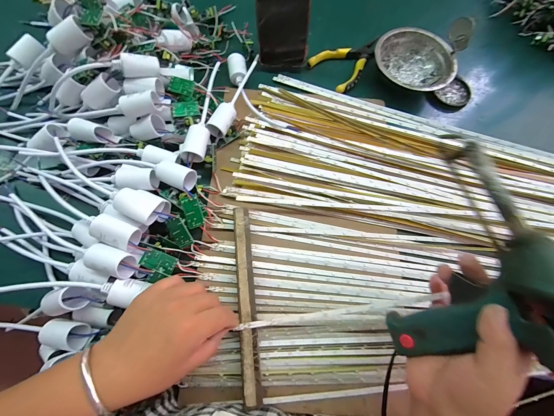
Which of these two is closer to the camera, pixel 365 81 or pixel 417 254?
pixel 417 254

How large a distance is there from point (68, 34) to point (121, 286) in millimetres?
309

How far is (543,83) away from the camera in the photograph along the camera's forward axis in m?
0.443

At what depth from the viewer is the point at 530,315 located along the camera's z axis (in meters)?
0.184

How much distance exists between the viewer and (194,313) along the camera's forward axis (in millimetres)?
222

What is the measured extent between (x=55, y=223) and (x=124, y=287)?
170 millimetres

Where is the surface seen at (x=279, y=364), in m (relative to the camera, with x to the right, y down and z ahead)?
(0.002, 0.176, 0.284)

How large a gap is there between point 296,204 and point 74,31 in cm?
34.4

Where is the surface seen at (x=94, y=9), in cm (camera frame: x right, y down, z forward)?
(-22.1, -24.0, 30.5)

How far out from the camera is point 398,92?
430mm

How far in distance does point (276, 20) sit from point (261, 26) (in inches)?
1.38

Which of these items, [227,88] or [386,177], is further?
[227,88]

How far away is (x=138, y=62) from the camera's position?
12.58 inches

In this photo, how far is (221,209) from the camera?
1.125 feet

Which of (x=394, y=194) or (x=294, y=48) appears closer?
(x=394, y=194)

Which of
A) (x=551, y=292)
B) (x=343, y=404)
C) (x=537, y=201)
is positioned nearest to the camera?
(x=551, y=292)

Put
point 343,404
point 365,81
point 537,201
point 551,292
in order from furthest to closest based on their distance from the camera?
point 365,81
point 537,201
point 343,404
point 551,292

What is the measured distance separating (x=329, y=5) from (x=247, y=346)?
0.567 meters

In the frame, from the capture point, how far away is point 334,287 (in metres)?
0.319

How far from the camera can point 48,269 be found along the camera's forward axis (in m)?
0.313

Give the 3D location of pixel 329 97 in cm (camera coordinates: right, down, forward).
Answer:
(8.6, -18.1, 41.1)

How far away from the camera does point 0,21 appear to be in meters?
0.561

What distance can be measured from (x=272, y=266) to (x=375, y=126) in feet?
0.830
